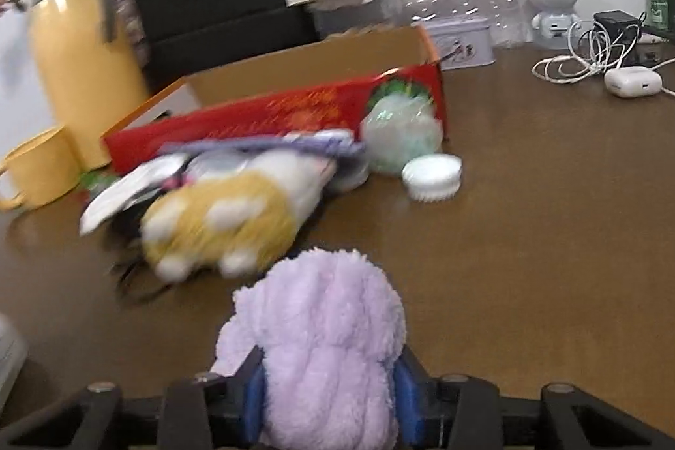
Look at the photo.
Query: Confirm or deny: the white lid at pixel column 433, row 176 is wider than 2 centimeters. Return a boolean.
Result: True
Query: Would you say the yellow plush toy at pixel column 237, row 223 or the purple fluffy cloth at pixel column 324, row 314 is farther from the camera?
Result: The yellow plush toy
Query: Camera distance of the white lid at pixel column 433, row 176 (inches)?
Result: 12.5 inches
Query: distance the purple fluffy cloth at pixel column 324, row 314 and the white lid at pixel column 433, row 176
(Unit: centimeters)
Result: 21.4 centimeters
